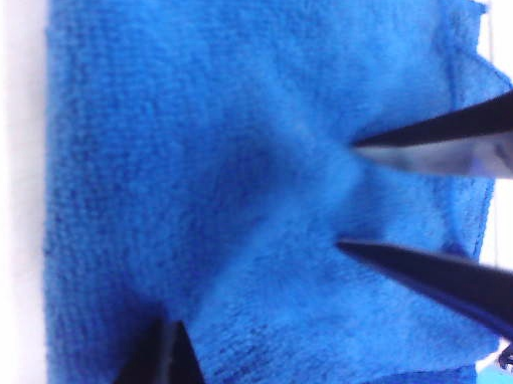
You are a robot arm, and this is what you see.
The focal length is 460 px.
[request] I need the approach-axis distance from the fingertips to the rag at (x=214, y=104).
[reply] 1.3 in
